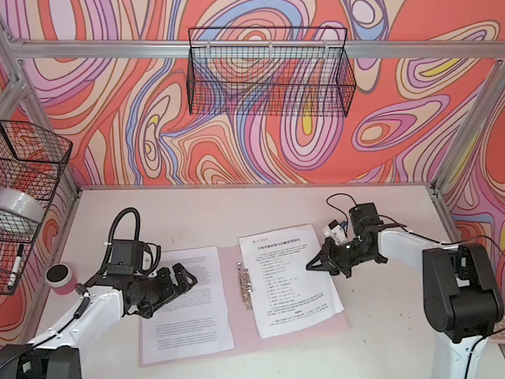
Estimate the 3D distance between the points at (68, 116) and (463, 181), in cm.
117.8
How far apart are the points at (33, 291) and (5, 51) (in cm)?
60.1
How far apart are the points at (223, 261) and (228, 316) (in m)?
0.16
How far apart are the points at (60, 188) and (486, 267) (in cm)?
115.2
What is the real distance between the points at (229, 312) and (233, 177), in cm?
48.7
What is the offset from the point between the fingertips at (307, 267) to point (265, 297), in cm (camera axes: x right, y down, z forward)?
-11.1, 7.4, -2.8
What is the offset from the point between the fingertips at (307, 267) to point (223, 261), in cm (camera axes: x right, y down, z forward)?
-22.3, -1.1, 3.2
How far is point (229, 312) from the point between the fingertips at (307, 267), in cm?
23.6
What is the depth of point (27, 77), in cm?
97.3
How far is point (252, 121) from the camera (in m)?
1.11
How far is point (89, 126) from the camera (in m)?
1.10
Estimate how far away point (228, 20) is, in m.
0.91
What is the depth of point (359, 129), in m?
1.14
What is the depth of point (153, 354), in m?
0.89
